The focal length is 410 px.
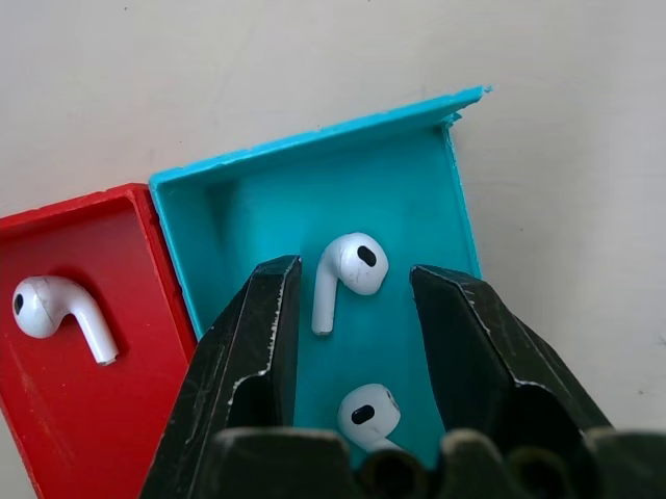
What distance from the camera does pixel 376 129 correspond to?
9.5cm

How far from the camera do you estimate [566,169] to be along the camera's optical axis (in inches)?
4.87

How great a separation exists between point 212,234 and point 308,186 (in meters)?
0.03

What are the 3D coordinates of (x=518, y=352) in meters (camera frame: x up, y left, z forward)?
(-0.016, -0.030, 0.065)

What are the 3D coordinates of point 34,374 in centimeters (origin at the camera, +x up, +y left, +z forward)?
(-3.9, 9.0, 12.6)

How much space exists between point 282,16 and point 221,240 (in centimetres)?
6.7

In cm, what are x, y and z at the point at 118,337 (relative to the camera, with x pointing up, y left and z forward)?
(-2.7, 6.4, 12.5)

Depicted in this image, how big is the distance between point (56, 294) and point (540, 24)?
15.8 centimetres

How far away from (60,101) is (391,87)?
0.315ft

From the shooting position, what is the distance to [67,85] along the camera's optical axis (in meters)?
0.12

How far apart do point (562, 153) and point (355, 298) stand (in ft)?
0.25

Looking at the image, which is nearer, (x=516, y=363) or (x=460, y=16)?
(x=516, y=363)

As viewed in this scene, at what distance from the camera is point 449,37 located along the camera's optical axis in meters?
0.12

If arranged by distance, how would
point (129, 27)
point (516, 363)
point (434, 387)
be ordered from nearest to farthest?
1. point (516, 363)
2. point (434, 387)
3. point (129, 27)

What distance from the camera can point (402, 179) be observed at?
11.5 centimetres

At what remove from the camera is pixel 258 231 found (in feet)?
0.38

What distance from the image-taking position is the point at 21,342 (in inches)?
4.90

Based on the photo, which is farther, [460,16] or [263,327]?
[460,16]

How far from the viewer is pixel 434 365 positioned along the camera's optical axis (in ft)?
0.30

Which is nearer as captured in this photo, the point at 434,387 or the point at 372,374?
the point at 434,387

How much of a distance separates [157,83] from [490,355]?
112 mm

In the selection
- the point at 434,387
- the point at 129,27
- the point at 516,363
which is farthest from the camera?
the point at 129,27

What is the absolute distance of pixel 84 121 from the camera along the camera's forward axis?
0.12 meters
